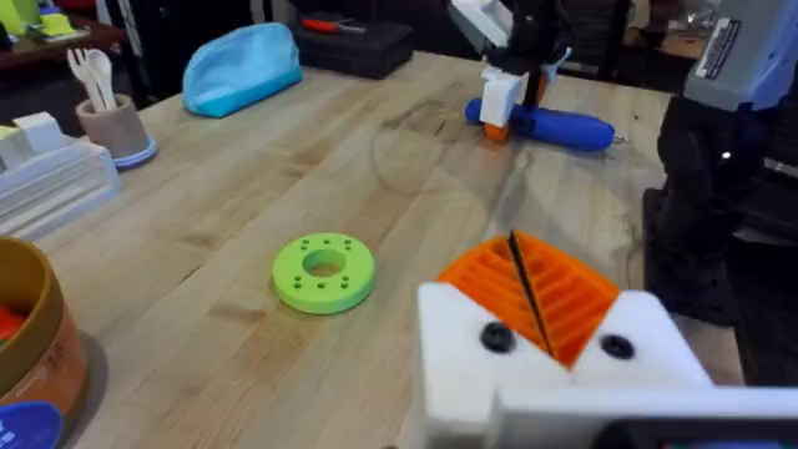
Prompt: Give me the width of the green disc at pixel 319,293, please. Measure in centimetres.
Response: 8.6 cm

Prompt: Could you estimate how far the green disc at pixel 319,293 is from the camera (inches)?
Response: 14.5 in

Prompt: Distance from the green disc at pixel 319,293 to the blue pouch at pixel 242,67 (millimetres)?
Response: 465 mm

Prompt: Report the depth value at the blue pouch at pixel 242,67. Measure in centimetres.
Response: 68.5 cm

